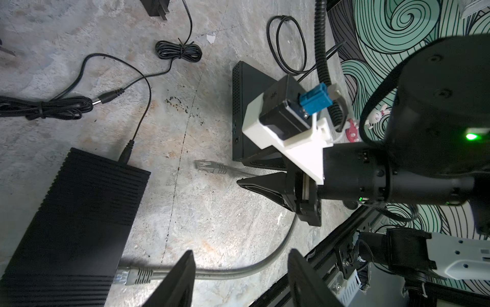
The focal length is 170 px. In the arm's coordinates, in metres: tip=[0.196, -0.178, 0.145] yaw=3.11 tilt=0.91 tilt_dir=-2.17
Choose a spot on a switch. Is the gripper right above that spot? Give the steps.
Switch: pixel (74, 212)
Where the gripper would land: (172, 231)
Error right in the image ≈ -0.087 m
Error up in the image ≈ 0.022 m
Image right, in the arm's axes = (cos(yaw), sin(yaw)) = (cos(3.11), sin(3.11)) = (-1.000, 0.032)
Image up, in the arm's axes = (-sin(yaw), cos(yaw)) = (-0.032, -1.000)
Move = error right × image right + error up × image up = -0.087 × (-1.000, 0.032) + 0.022 × (-0.032, -1.000) = (0.086, -0.025) m
Target = tip + move = (0.196, -0.178) + (0.086, -0.025) = (0.282, -0.203) m
Length of the move = √(0.086² + (-0.025)²) = 0.090 m
Lined up (within 0.02 m)? 0.090 ≥ 0.02, so no
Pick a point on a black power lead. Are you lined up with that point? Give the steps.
Black power lead: pixel (125, 154)
Where the gripper would land: (172, 231)
Error right in the image ≈ -0.057 m
Error up in the image ≈ 0.075 m
Image right, in the arm's axes = (cos(yaw), sin(yaw)) = (cos(3.11), sin(3.11)) = (-1.000, 0.032)
Image up, in the arm's axes = (-sin(yaw), cos(yaw)) = (-0.032, -1.000)
Move = error right × image right + error up × image up = -0.057 × (-1.000, 0.032) + 0.075 × (-0.032, -1.000) = (0.055, -0.077) m
Target = tip + move = (0.196, -0.178) + (0.055, -0.077) = (0.251, -0.255) m
Length of the move = √(0.055² + (-0.077)²) = 0.095 m
Lined up (within 0.02 m)? 0.095 ≥ 0.02, so no
